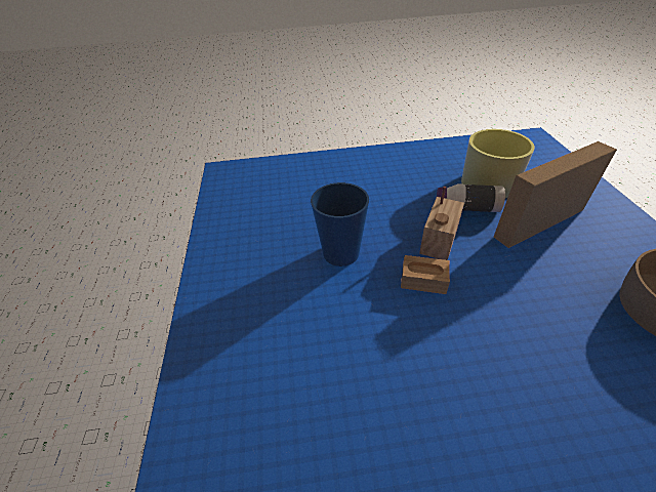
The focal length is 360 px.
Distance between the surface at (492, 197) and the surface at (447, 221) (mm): 130
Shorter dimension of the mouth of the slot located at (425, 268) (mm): 20
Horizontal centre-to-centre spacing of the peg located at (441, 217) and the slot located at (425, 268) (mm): 75
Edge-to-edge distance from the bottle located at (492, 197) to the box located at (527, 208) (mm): 30
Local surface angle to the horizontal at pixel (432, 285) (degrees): 89
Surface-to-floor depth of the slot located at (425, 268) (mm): 8
